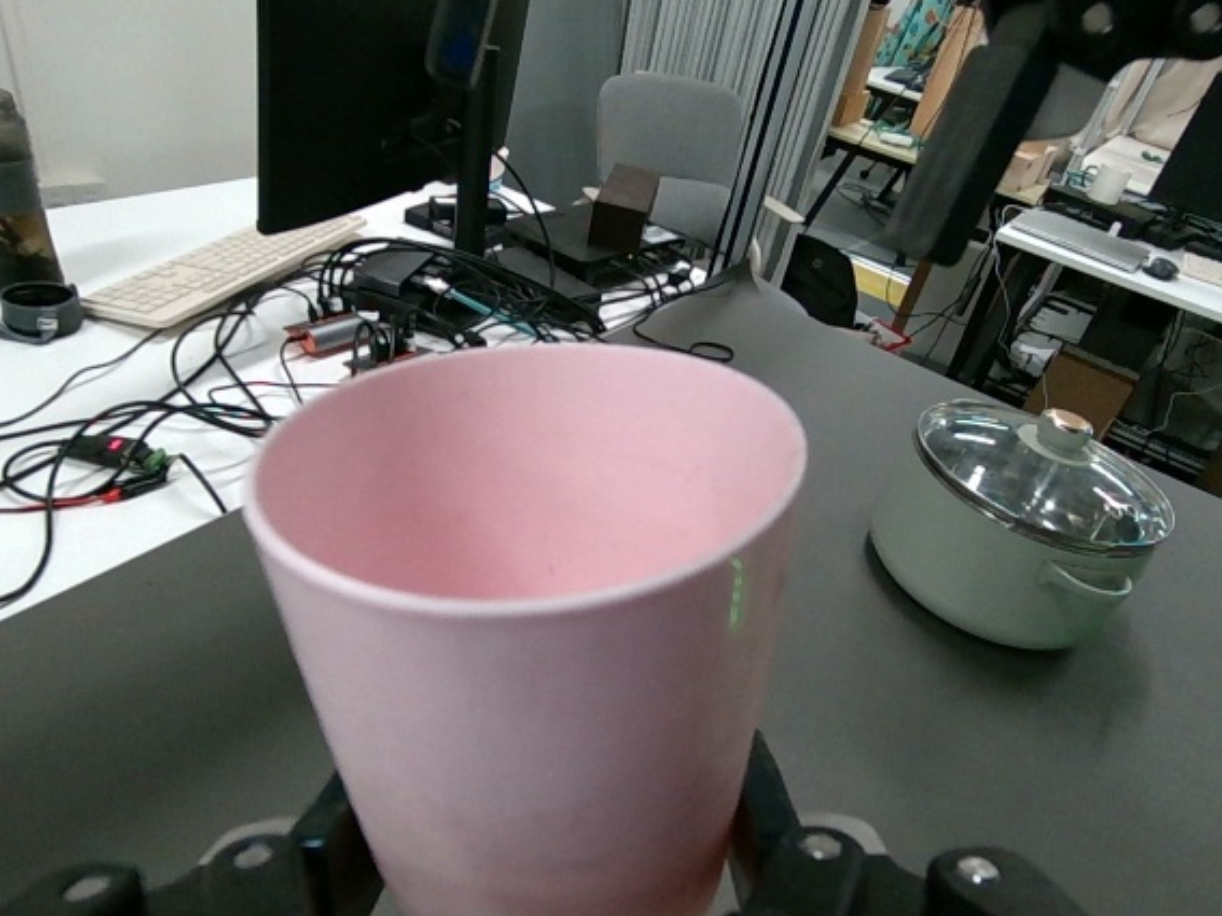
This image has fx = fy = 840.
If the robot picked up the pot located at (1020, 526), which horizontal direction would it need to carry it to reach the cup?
Left

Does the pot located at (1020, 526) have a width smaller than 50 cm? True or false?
True

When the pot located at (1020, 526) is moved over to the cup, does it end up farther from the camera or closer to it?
Closer

